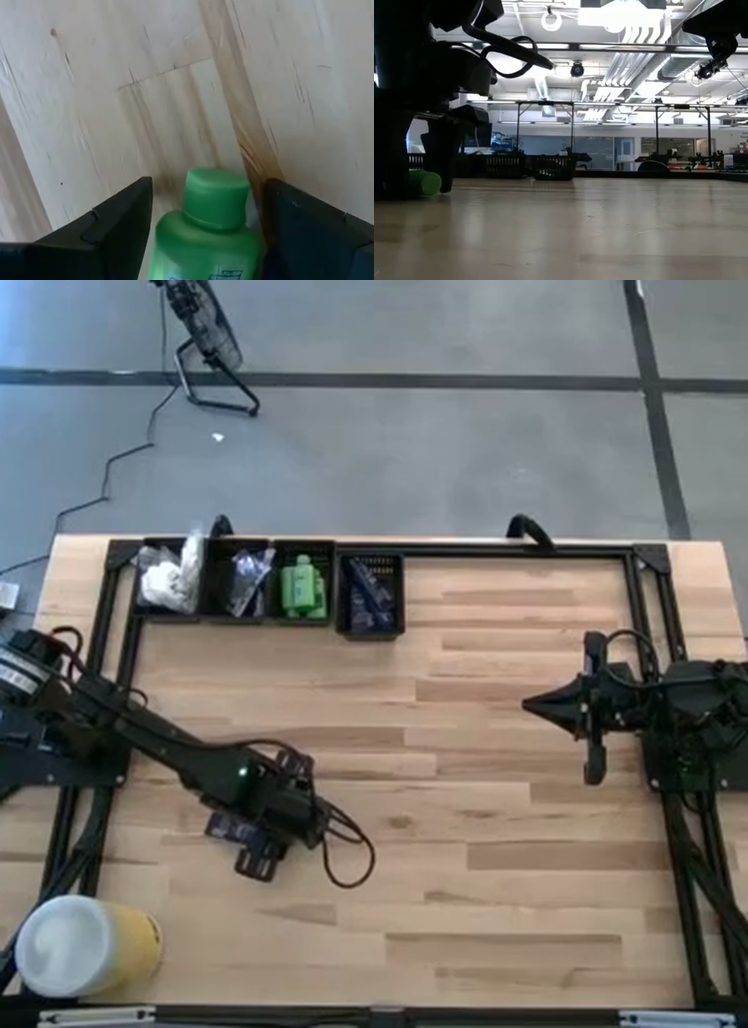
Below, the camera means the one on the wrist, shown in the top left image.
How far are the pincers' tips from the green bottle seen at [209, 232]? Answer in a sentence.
Measured at the fingertips, my distance to the green bottle seen at [209, 232] is 25mm.
